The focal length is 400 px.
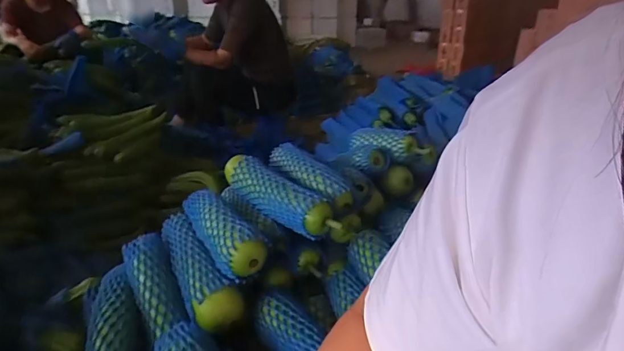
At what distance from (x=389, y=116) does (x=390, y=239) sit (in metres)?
0.685

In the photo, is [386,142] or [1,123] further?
[1,123]

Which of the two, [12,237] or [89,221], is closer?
[12,237]

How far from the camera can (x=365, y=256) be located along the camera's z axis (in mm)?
622

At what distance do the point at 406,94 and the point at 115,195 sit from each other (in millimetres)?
967

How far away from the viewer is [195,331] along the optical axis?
0.505 metres

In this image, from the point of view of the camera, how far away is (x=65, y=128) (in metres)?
1.276

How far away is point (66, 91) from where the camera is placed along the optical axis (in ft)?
4.941

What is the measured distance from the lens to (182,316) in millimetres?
589

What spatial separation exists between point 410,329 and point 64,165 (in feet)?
4.022

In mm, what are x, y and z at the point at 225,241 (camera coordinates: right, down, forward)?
(-129, 97, 587)

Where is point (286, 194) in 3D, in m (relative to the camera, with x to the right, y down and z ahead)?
(-0.040, 0.030, 0.627)

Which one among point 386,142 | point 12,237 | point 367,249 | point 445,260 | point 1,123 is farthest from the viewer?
point 1,123

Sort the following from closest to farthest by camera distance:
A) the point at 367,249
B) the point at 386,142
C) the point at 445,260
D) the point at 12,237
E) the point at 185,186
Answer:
the point at 445,260 < the point at 367,249 < the point at 386,142 < the point at 12,237 < the point at 185,186

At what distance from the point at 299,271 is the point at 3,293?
49.3 centimetres

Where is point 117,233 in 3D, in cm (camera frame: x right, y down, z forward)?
(-57.8, 17.2, 117.8)

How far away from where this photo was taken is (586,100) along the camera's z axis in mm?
156

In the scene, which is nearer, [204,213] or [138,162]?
[204,213]

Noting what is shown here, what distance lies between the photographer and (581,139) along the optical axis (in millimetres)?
155

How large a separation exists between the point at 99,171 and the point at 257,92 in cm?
71.9

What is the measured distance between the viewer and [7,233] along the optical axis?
0.989m

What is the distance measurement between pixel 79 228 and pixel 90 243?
0.051 meters

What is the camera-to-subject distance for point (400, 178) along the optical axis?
2.660 feet
